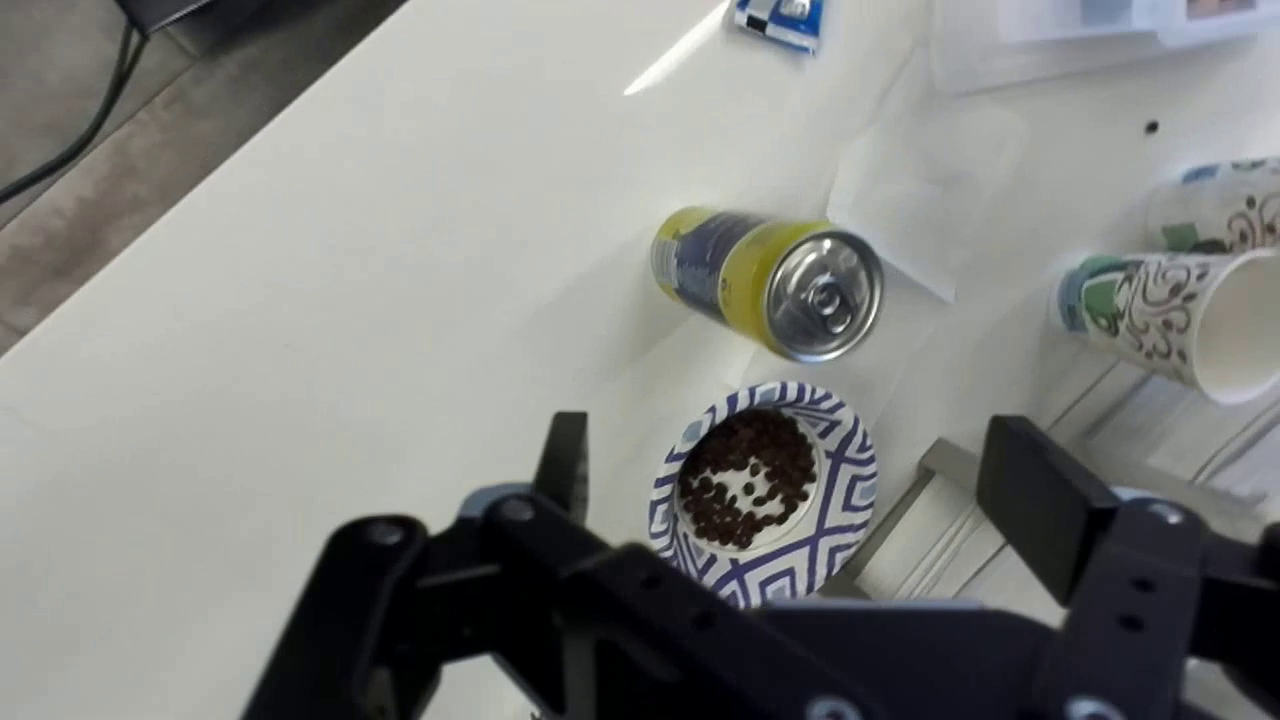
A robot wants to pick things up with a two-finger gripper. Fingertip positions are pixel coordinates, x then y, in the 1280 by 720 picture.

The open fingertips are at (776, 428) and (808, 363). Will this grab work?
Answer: Yes

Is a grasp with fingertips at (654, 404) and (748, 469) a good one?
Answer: Yes

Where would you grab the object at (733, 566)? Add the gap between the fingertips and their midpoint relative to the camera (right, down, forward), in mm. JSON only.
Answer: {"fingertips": [[762, 467], [831, 375]], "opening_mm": 73, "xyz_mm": [96, 37, 463]}

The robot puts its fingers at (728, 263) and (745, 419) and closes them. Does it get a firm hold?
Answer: No

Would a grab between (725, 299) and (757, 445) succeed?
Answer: No

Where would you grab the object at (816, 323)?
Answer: [[755, 369], [817, 197]]

